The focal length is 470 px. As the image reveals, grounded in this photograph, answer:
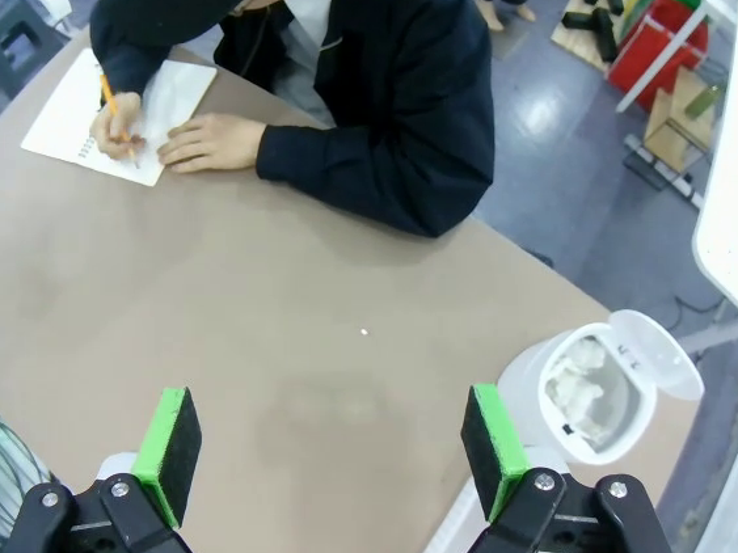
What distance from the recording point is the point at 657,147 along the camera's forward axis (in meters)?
1.580

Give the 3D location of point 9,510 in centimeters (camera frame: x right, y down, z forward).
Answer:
(-61.0, 39.2, 57.2)

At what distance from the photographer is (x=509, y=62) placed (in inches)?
72.53

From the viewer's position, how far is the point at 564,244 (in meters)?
1.610

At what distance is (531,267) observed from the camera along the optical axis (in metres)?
0.606

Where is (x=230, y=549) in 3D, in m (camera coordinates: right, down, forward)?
(-0.163, 0.319, 0.480)

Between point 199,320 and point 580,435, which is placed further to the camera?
point 199,320

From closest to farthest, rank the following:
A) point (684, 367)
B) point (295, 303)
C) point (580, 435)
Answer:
point (684, 367), point (580, 435), point (295, 303)

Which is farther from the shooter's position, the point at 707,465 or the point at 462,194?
the point at 707,465

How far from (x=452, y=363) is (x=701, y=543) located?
1.572 meters

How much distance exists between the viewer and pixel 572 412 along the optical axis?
18.41 inches

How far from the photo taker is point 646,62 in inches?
64.38

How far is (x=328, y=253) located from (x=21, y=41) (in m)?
2.241

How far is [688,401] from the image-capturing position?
22.50 inches

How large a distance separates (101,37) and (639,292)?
1.773 m

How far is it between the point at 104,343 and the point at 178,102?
35.8cm

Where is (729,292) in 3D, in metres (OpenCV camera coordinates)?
(0.598, 0.024, 0.634)

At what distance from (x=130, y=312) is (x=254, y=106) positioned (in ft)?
1.090

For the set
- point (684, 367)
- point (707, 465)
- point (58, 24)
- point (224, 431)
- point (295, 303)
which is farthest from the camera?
point (58, 24)

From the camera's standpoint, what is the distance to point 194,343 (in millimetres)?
546

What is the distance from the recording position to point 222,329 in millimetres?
554

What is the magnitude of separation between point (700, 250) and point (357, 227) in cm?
56.1

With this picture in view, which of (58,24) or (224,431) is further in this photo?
(58,24)
